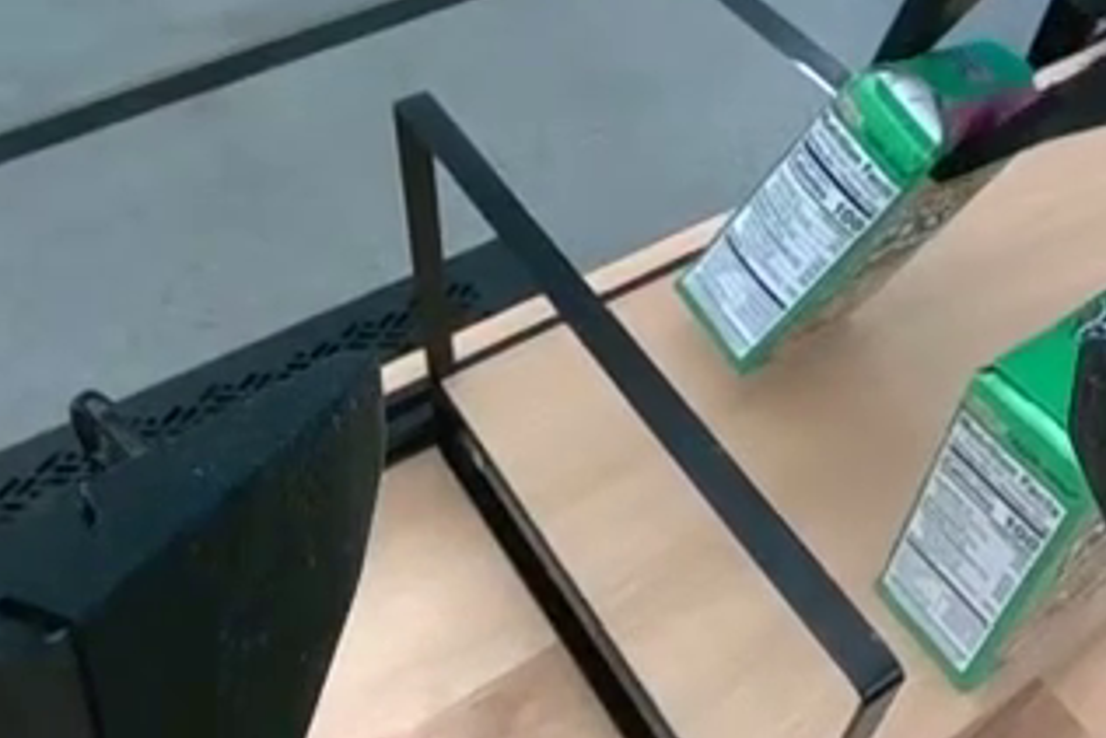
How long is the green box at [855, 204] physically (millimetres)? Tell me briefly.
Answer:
The physical length of the green box at [855, 204] comes to roughly 140 mm.
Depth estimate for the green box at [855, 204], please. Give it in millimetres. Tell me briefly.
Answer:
The green box at [855, 204] has a depth from the camera of 355 mm.
